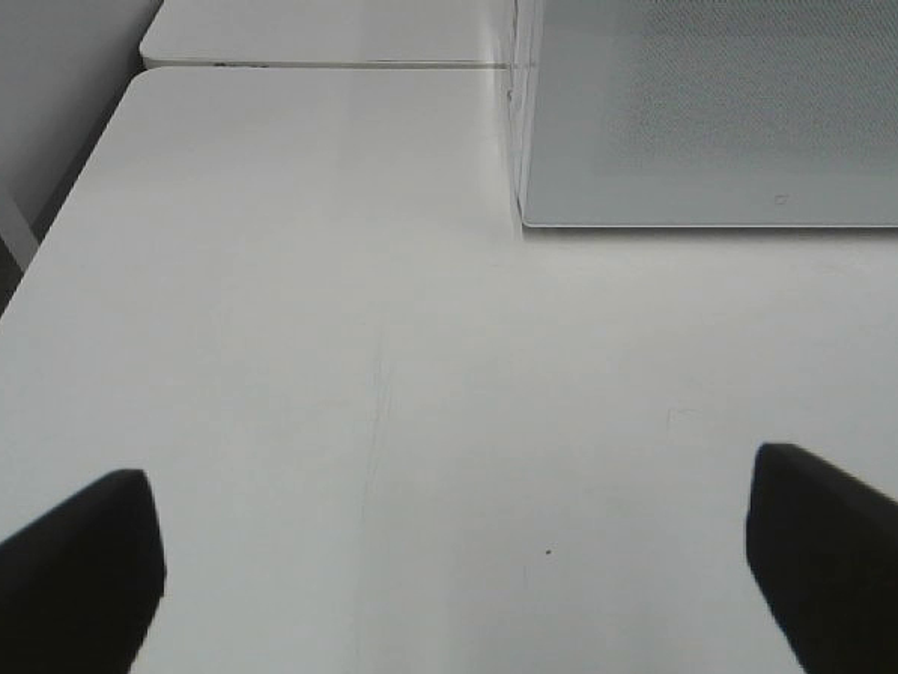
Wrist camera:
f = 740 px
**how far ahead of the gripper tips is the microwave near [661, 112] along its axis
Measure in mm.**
357 millimetres more.

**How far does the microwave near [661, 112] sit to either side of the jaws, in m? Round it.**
Close to 0.13 metres to the right.

